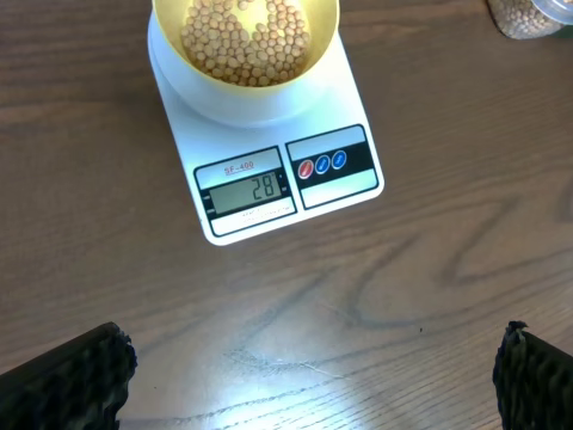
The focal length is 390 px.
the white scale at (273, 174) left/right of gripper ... left
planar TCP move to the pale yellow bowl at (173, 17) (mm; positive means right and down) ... [-97, -78]
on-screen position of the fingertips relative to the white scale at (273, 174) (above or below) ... below
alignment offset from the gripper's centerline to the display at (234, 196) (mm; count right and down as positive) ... [-64, 46]
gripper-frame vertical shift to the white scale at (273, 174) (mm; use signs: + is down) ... 34
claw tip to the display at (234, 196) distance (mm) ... 219
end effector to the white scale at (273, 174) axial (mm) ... 218
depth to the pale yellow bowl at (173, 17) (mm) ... 260
